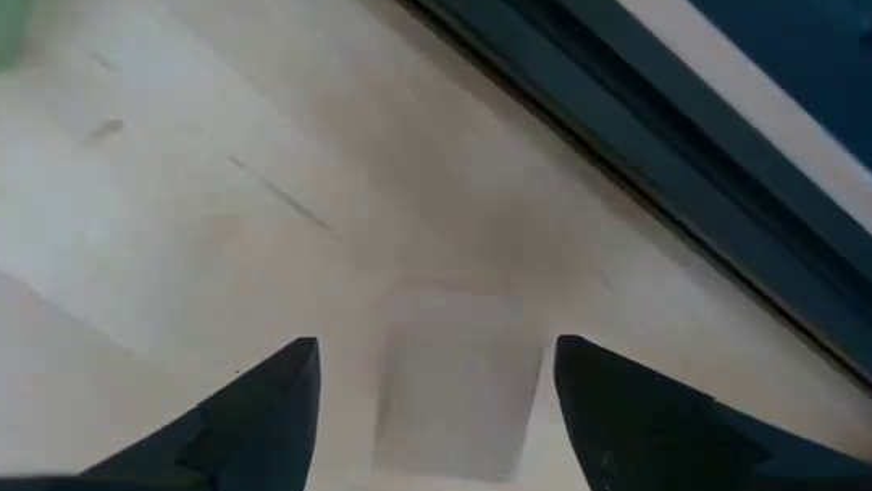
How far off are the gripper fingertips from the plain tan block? approximately 1.9 cm
